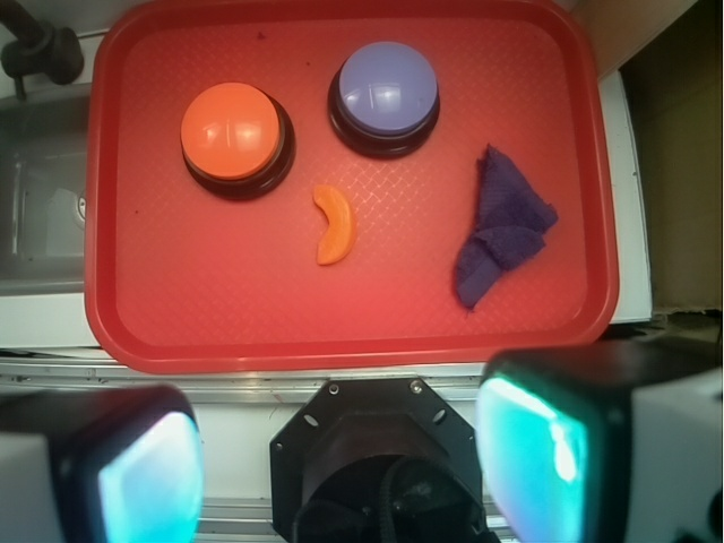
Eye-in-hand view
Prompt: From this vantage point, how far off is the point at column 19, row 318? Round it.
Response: Approximately 29 centimeters.

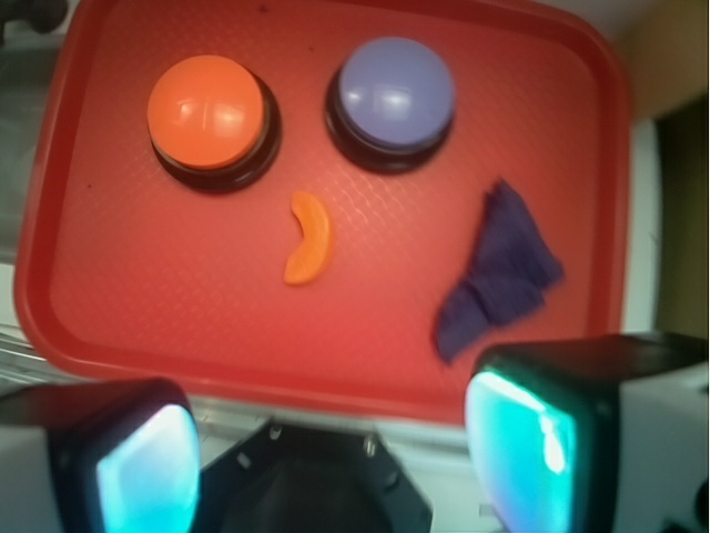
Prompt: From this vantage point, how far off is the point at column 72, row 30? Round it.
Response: Approximately 23 centimeters.

